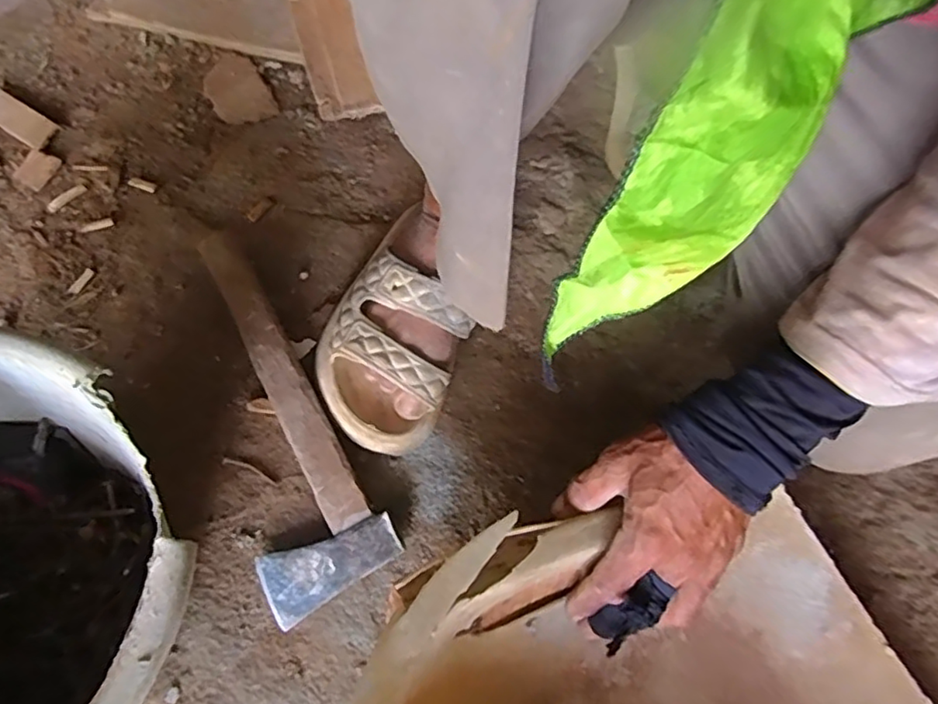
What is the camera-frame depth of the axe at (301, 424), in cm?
49.3
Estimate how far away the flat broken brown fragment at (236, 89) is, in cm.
66.3
